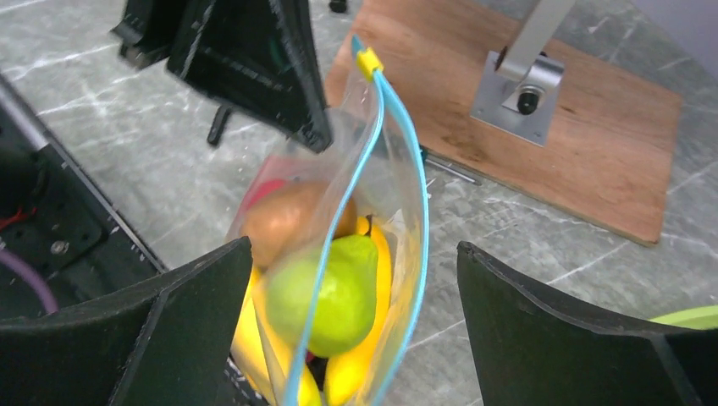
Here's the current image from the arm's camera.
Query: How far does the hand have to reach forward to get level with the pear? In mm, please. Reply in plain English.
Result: Something like 6 mm.
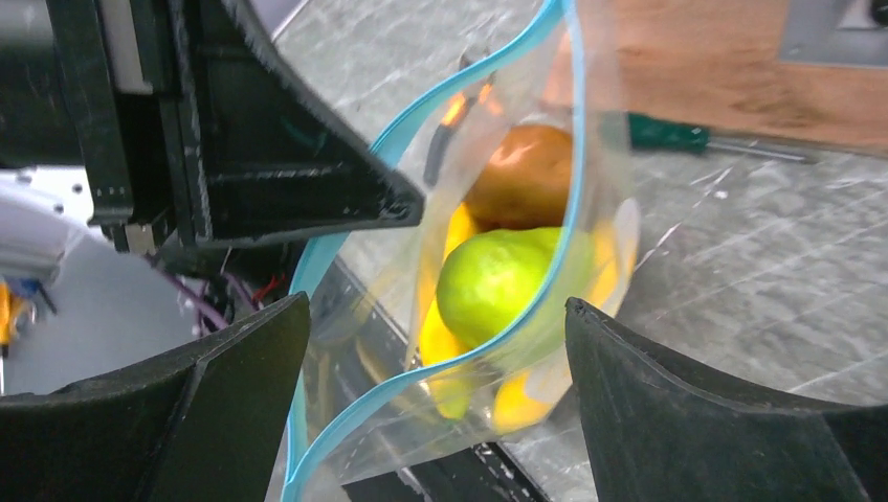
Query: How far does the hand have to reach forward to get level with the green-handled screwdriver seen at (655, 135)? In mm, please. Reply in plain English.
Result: Something like 214 mm.
